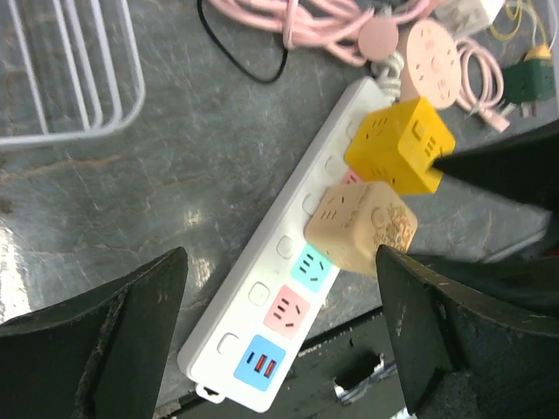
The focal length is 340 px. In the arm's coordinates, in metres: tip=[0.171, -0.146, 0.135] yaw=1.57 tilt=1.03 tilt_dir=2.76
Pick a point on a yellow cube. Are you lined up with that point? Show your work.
Yellow cube: at (395, 147)
Spot straight below the gripper: (192, 241)
Error right in the image ≈ 0.129 m
Error up in the image ≈ 0.069 m
Image right, in the arm's axes = (cos(yaw), sin(yaw)) = (cos(1.57), sin(1.57)) = (0.001, 1.000)
Image up, in the arm's axes = (-sin(yaw), cos(yaw)) = (-1.000, 0.001)
Move = error right · image right + error up · image up = 0.129 · (0.001, 1.000) + 0.069 · (-1.000, 0.001) = (-0.069, 0.129) m
Target = tip + move = (0.171, -0.146) + (-0.069, 0.129) = (0.102, -0.017) m
Distance to move = √((-0.069)² + 0.129²) = 0.146 m
Lined up (within 0.02 m)? 0.146 ≥ 0.02, so no
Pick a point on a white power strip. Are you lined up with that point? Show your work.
White power strip: at (238, 355)
Spot straight below the gripper: (192, 241)
Error right in the image ≈ 0.025 m
Error up in the image ≈ -0.082 m
Image right, in the arm's axes = (cos(yaw), sin(yaw)) = (cos(1.57), sin(1.57)) = (0.001, 1.000)
Image up, in the arm's axes = (-sin(yaw), cos(yaw)) = (-1.000, 0.001)
Move = error right · image right + error up · image up = 0.025 · (0.001, 1.000) + (-0.082) · (-1.000, 0.001) = (0.082, 0.025) m
Target = tip + move = (0.171, -0.146) + (0.082, 0.025) = (0.253, -0.121) m
Distance to move = √(0.082² + 0.025²) = 0.086 m
Lined up (within 0.02 m)? 0.086 ≥ 0.02, so no
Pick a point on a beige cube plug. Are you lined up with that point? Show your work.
Beige cube plug: at (360, 217)
Spot straight below the gripper: (192, 241)
Error right in the image ≈ 0.092 m
Error up in the image ≈ 0.016 m
Image right, in the arm's axes = (cos(yaw), sin(yaw)) = (cos(1.57), sin(1.57)) = (0.001, 1.000)
Image up, in the arm's axes = (-sin(yaw), cos(yaw)) = (-1.000, 0.001)
Move = error right · image right + error up · image up = 0.092 · (0.001, 1.000) + 0.016 · (-1.000, 0.001) = (-0.016, 0.092) m
Target = tip + move = (0.171, -0.146) + (-0.016, 0.092) = (0.155, -0.054) m
Distance to move = √((-0.016)² + 0.092²) = 0.093 m
Lined up (within 0.02 m)? 0.093 ≥ 0.02, so no
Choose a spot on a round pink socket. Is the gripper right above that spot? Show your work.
Round pink socket: at (377, 39)
Spot straight below the gripper: (192, 241)
Error right in the image ≈ 0.170 m
Error up in the image ≈ 0.190 m
Image right, in the arm's axes = (cos(yaw), sin(yaw)) = (cos(1.57), sin(1.57)) = (0.001, 1.000)
Image up, in the arm's axes = (-sin(yaw), cos(yaw)) = (-1.000, 0.001)
Move = error right · image right + error up · image up = 0.170 · (0.001, 1.000) + 0.190 · (-1.000, 0.001) = (-0.190, 0.170) m
Target = tip + move = (0.171, -0.146) + (-0.190, 0.170) = (-0.019, 0.024) m
Distance to move = √((-0.190)² + 0.170²) = 0.255 m
Lined up (within 0.02 m)? 0.255 ≥ 0.02, so no
